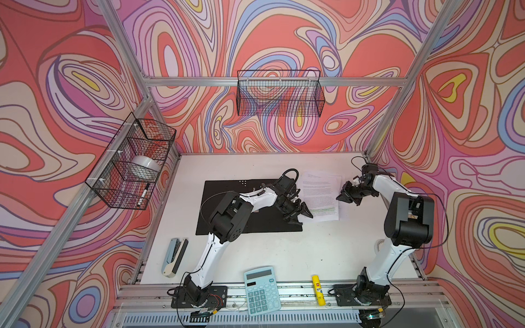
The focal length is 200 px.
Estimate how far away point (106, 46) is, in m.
0.735
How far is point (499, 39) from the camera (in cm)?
57.6
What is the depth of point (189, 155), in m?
1.254
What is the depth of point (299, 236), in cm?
90.8
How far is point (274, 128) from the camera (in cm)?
115.7
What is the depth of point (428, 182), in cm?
81.7
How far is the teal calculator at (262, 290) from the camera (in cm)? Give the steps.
Physical span ≈ 11.9 cm
Endpoints: (246, 293), (277, 288)
Span in the image = √((277 − 246)² + (293 − 288)²) = 31 px
Depth = focal length × physical span / span in the image = 200 × 11.9 / 31 = 76.8 cm
